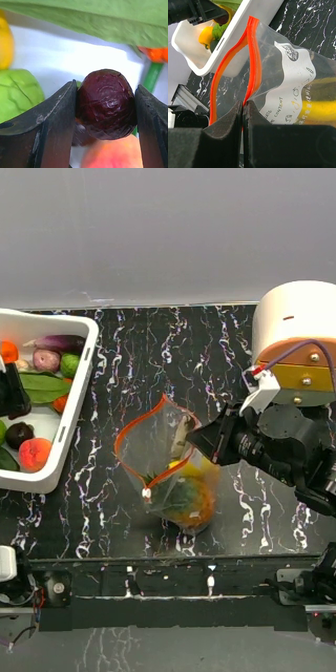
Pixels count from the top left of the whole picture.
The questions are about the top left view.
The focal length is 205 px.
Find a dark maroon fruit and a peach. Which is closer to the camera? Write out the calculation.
Dark maroon fruit: pixel (105, 98), depth ≈ 12.5 cm
Peach: pixel (112, 160), depth ≈ 19.5 cm
Comparison: 12.5 < 19.5
Closer to the camera: dark maroon fruit
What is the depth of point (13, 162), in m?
0.057
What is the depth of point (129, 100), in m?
0.131
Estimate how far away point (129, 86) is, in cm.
13.9
